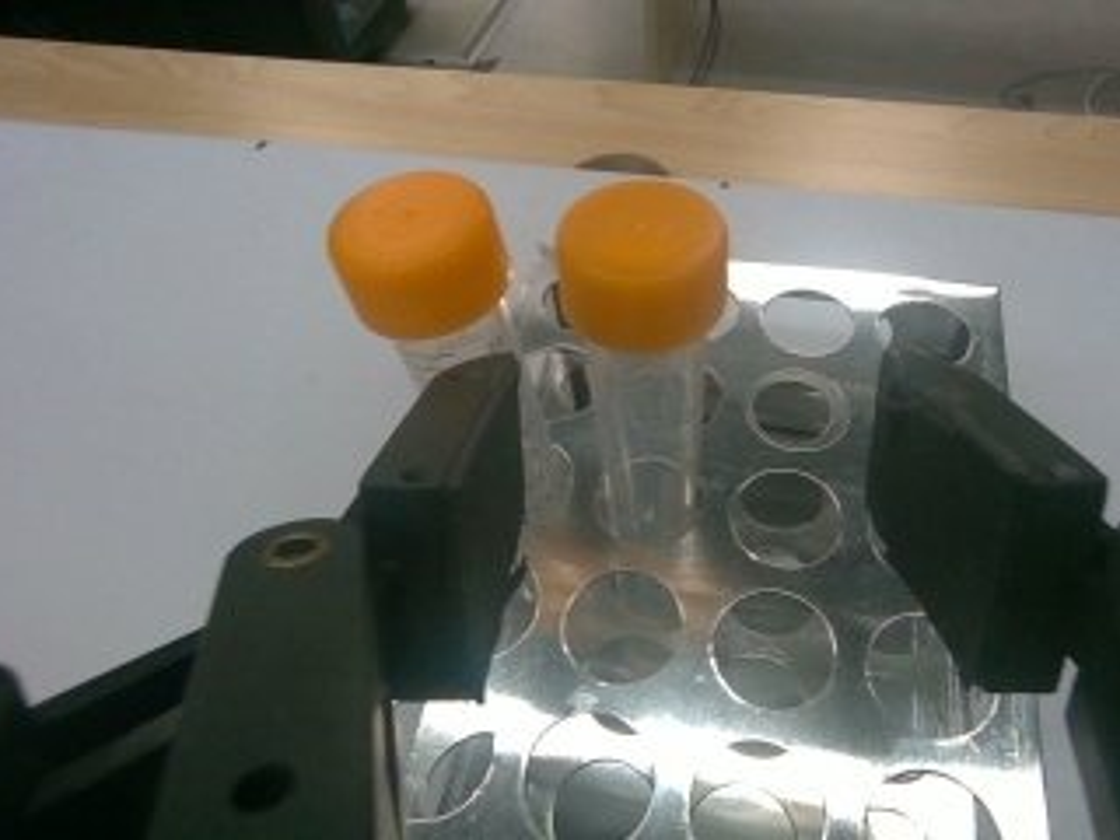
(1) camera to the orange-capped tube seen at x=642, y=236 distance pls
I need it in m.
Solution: 0.091
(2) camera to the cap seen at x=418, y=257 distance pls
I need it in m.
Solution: 0.090
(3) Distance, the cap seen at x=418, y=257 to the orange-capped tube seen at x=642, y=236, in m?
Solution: 0.027
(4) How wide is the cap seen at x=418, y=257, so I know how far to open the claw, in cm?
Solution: 1.9
